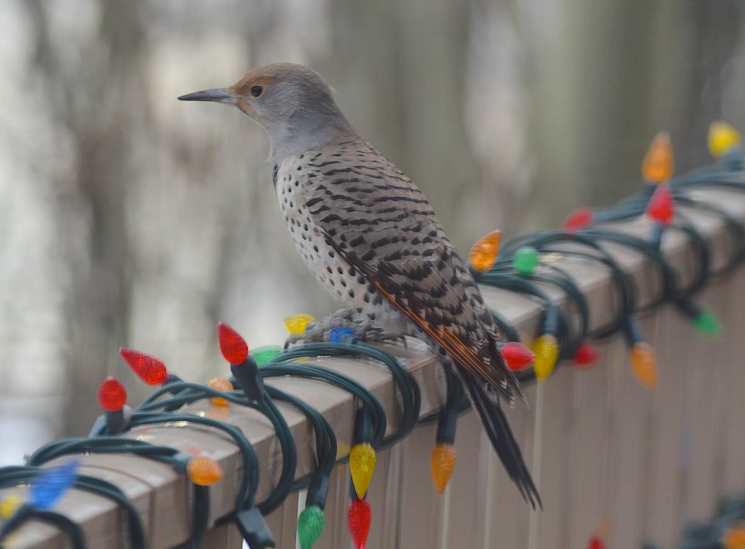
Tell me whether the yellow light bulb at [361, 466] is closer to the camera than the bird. Yes
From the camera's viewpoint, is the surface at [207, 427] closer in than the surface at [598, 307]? Yes
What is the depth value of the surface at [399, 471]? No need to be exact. 58 cm
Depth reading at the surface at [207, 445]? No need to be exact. 49 cm
